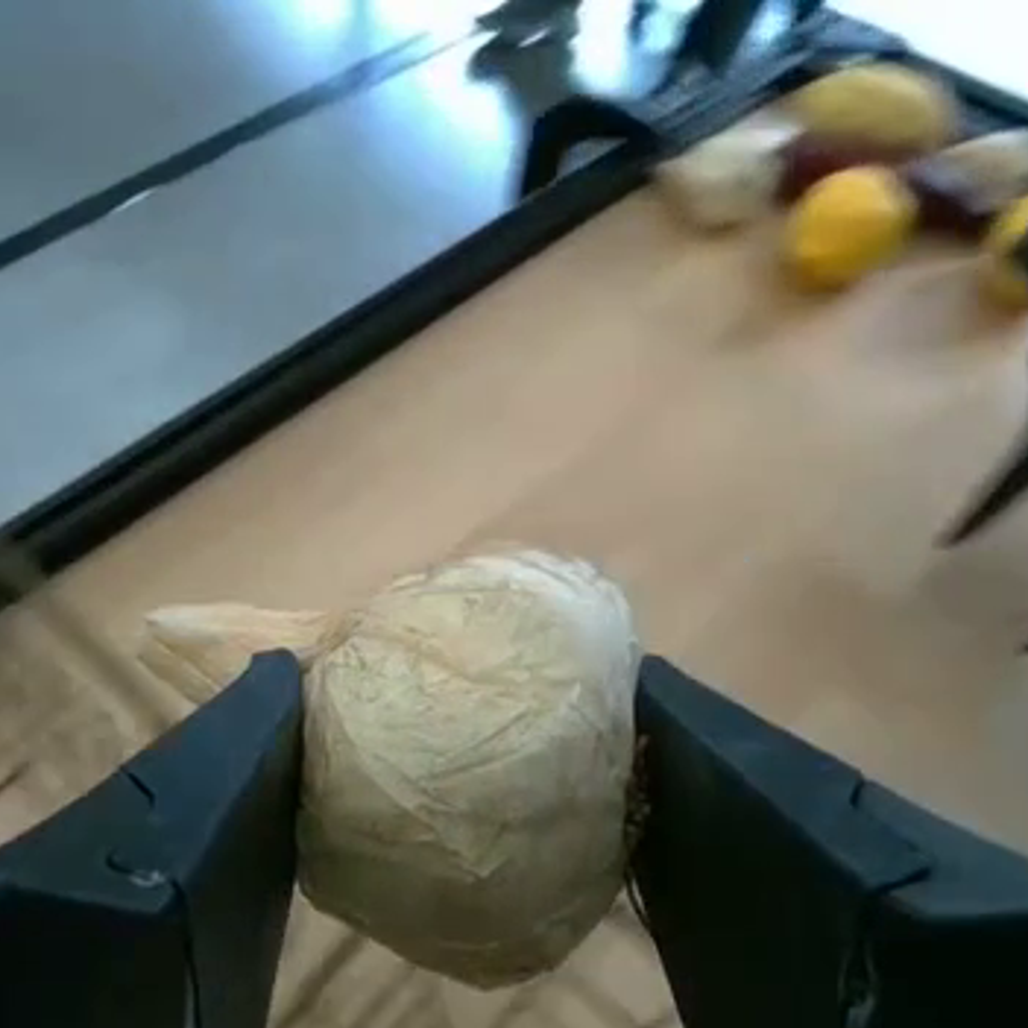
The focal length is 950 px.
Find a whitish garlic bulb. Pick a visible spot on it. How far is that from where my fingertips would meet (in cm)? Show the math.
Where the fingertips would meet: pixel (465, 703), depth ≈ 11.0 cm
Whitish garlic bulb: pixel (475, 765), depth ≈ 8.7 cm
Forward = object depth - fingertip depth = 8.7 - 11.0 = -2.3 cm
Right of the fingertips ≈ -0.1 cm
Down from the fingertips ≈ 0.2 cm
Distance = sqrt(forward^2 + right^2 + down^2) = sqrt((-2.3)^2 + (-0.1)^2 + 0.2^2) = 2.3 cm
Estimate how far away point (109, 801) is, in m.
0.07
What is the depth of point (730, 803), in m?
0.07
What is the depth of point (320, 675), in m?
0.10
